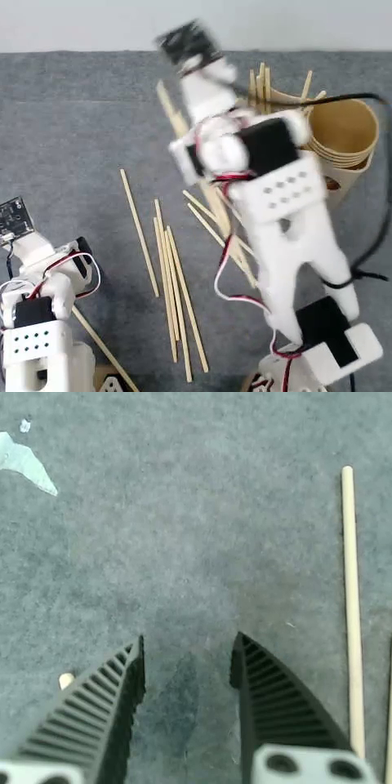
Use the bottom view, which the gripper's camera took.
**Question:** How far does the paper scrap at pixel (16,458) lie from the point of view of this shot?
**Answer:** The z-distance from the camera to the paper scrap at pixel (16,458) is 0.166 m.

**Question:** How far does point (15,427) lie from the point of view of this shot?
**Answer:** The z-distance from the camera to point (15,427) is 0.169 m.

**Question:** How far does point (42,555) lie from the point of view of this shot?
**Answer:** The z-distance from the camera to point (42,555) is 0.158 m.

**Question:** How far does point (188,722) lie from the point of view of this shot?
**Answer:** The z-distance from the camera to point (188,722) is 0.156 m.

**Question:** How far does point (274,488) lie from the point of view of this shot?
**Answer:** The z-distance from the camera to point (274,488) is 0.195 m.

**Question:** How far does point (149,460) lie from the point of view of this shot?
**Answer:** The z-distance from the camera to point (149,460) is 0.182 m.

